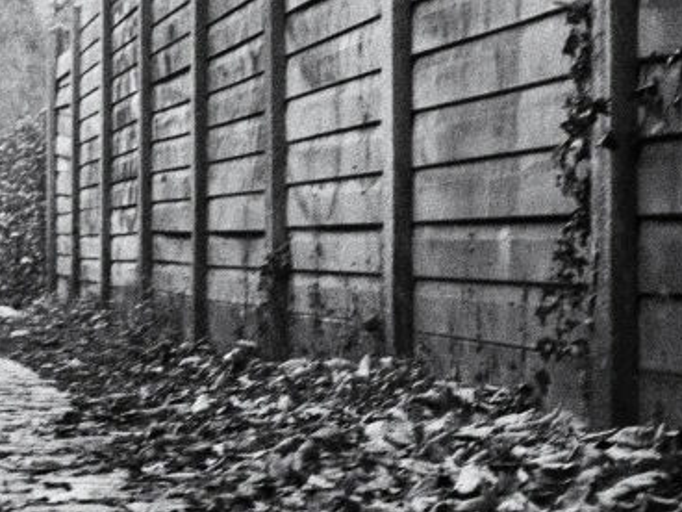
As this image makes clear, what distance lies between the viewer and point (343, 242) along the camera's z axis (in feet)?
18.5

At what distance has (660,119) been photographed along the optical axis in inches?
139

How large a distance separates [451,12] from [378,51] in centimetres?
59

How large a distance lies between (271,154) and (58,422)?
1612 mm

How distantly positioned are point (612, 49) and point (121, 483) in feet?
6.85

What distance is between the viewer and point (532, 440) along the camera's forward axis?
3.94 m

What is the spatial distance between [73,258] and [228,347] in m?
5.14

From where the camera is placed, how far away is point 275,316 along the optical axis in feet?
20.7

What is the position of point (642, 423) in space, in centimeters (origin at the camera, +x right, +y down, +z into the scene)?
(81, 45, 370)

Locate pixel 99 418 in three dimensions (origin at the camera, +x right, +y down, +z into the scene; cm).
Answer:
(-106, 71, 583)

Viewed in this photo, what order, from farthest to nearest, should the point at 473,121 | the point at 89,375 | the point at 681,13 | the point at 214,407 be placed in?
the point at 89,375 > the point at 214,407 > the point at 473,121 > the point at 681,13

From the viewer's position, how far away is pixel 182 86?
8.22 m

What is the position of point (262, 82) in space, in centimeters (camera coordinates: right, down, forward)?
(-39, -86, 659)

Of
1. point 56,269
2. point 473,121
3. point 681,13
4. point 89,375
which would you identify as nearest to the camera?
point 681,13

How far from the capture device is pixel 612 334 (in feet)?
12.1

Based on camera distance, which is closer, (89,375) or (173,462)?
(173,462)

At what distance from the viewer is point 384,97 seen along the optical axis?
506 centimetres

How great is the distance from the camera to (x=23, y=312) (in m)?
12.8

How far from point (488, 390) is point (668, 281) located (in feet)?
3.40

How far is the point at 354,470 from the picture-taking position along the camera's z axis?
4093 mm

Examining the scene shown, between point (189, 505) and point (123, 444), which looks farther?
point (123, 444)

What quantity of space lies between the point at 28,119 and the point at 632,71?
12.9 m

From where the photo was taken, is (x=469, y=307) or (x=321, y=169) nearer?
(x=469, y=307)
